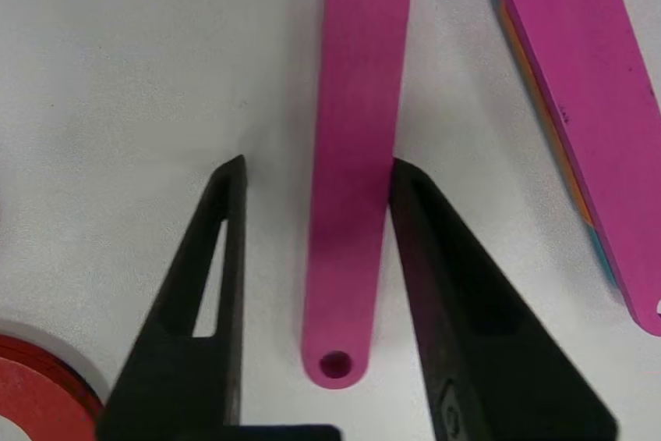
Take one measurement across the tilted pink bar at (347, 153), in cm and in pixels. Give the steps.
True size ≈ 1.8 cm
Endpoints: (314, 151), (393, 157)
Size in pixels = √((393 − 314)² + (157 − 151)²) = 79 px
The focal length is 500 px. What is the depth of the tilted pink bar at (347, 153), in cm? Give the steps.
Depth = focal length × true size ÷ size in pixels = 500 × 1.8 ÷ 79 = 11.4 cm
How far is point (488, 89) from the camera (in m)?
0.117
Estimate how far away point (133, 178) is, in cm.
12.6
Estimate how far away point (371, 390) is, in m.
0.146
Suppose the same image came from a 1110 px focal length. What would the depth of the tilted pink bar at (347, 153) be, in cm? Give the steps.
Depth = focal length × true size ÷ size in pixels = 1110 × 1.8 ÷ 79 = 25.3 cm
